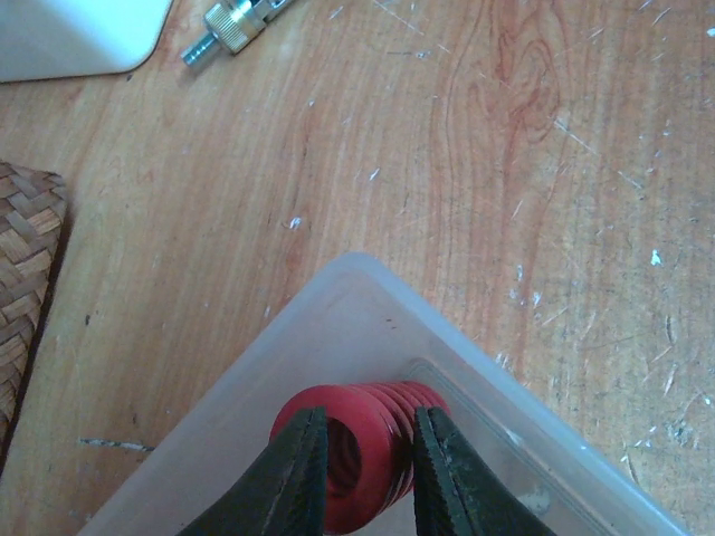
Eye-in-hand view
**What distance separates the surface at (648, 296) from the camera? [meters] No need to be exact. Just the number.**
0.13

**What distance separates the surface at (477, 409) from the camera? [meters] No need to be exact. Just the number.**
0.13

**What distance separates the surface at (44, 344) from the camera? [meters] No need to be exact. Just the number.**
0.20

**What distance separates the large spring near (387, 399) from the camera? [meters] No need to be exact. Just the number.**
0.09

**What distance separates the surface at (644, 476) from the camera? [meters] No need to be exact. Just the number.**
0.12

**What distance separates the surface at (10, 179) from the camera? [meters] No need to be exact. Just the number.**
0.18

